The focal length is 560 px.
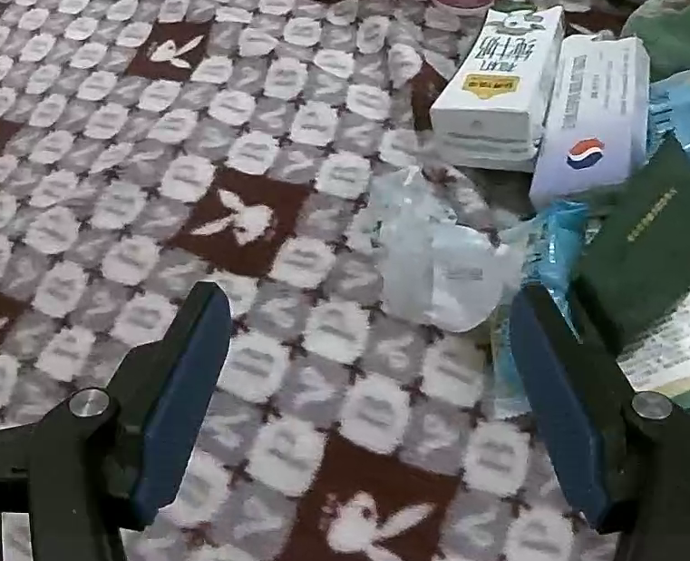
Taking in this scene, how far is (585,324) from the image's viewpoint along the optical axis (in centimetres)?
17.8

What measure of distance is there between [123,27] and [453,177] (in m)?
0.26

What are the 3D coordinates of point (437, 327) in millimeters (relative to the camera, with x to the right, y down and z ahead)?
(37, 19, 224)

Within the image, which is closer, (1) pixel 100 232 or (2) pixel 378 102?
(1) pixel 100 232

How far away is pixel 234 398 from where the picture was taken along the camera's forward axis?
0.678 ft

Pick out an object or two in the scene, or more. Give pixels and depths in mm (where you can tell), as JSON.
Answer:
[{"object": "patterned blanket", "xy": [33, 151], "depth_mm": 283}, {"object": "dark green packet", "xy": [649, 246], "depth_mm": 175}, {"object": "crumpled clear wrapper", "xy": [436, 264]}]

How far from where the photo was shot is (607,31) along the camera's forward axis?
1.059 ft

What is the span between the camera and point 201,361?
0.339 ft

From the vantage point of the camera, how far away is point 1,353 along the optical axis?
0.21 meters

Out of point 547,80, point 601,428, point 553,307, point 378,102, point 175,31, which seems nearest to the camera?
point 601,428

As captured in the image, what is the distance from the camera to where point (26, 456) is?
0.07 meters

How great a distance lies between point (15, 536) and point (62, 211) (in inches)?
6.33

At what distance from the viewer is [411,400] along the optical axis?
0.681 ft

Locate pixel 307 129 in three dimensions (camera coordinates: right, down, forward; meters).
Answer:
(-0.020, -0.079, 0.286)

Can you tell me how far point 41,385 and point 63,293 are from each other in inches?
1.80

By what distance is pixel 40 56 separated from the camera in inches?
12.97

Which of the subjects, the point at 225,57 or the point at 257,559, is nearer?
the point at 257,559

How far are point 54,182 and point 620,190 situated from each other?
274 mm
